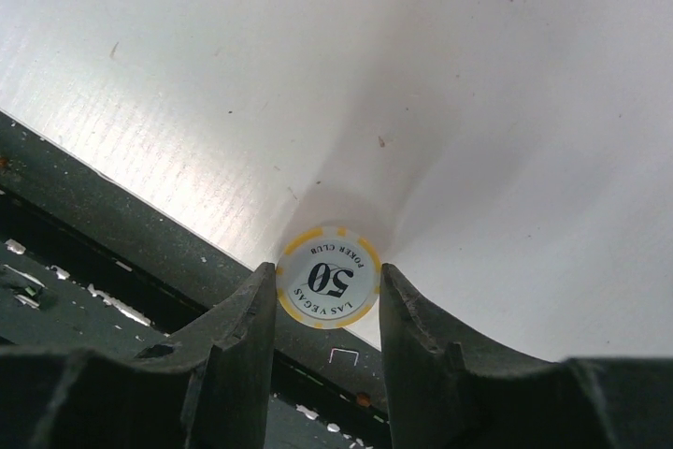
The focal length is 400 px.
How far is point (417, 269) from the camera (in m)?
0.161
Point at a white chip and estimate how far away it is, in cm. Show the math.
Pixel: (329, 264)
Edge pixels: (328, 227), (328, 328)
Size in pixels = 328 - 227 = 101 px
True size ≈ 3.9 cm
Depth = focal length * true size / size in pixels = 400 * 3.9 / 101 = 15.4 cm
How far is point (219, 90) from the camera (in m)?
0.138
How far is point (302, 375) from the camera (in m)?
0.193
